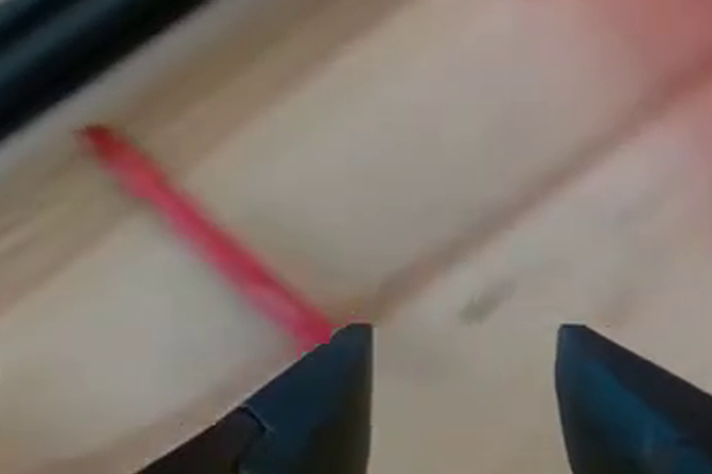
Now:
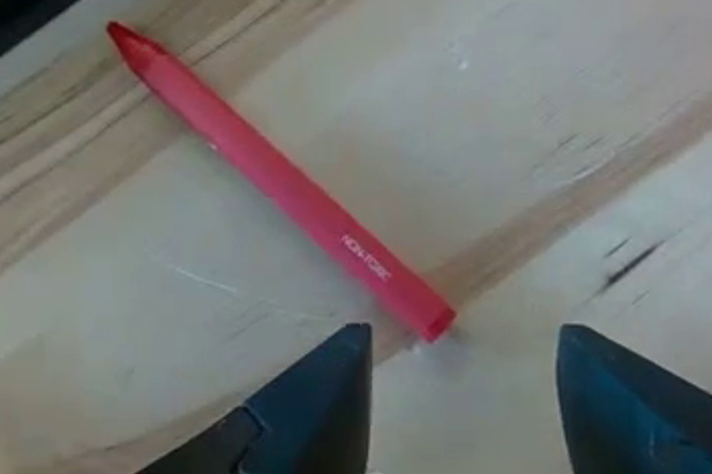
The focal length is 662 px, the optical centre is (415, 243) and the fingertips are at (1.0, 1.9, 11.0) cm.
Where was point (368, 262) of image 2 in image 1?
[280, 305]
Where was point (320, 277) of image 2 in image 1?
[240, 320]
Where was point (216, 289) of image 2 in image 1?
[165, 330]
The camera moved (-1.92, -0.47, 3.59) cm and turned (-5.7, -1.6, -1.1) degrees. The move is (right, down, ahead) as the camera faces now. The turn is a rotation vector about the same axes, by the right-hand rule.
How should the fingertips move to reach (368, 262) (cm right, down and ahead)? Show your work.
Match in image 1: (280, 305)
Lens distortion: small
Corrected for the turn = (280, 305) rotated by (5.7, 1.6, 1.1) degrees = (299, 236)
Parallax in x = 299 - 368 = -69 px
Pixels from centre = 299 - 415 = -116 px
Depth = (focal length * move right - pixels from centre * move ahead) / parallax = (662 * (-1.92) - (-116) * 3.59) / (-69) = (-1271.04 - (-416.44)) / (-69) = -854.6 / (-69) = 12.4 cm
Right of the camera = (x - centre x) * depth / focal length = (368 - 415) * 12.4 / 662 = -0.9 cm
Down from the camera = (y - centre y) * depth / focal length = (262 - 243) * 12.4 / 662 = 0.4 cm
From the fingertips = (right, down, depth) - fingertips = (-0.9, 0.4, 12.4) - (1.0, 1.9, 11.0) = (-1.9, -1.5, 1.4) cm
If I closed now, would that point be between the fingertips? no
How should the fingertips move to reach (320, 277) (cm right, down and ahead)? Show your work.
Match in image 1: (240, 320)
Lens distortion: small
Corrected for the turn = (240, 320) rotated by (5.7, 1.6, 1.1) degrees = (260, 250)
Parallax in x = 260 - 320 = -60 px
Pixels from centre = 260 - 415 = -155 px
Depth = (focal length * move right - pixels from centre * move ahead) / parallax = (662 * (-1.92) - (-155) * 3.59) / (-60) = (-1271.04 - (-556.45)) / (-60) = -714.59 / (-60) = 11.9 cm
Right of the camera = (x - centre x) * depth / focal length = (320 - 415) * 11.9 / 662 = -1.7 cm
Down from the camera = (y - centre y) * depth / focal length = (277 - 243) * 11.9 / 662 = 0.6 cm
From the fingertips = (right, down, depth) - fingertips = (-1.7, 0.6, 11.9) - (1.0, 1.9, 11.0) = (-2.7, -1.3, 0.9) cm
If I closed now, would that point be between the fingertips? maybe
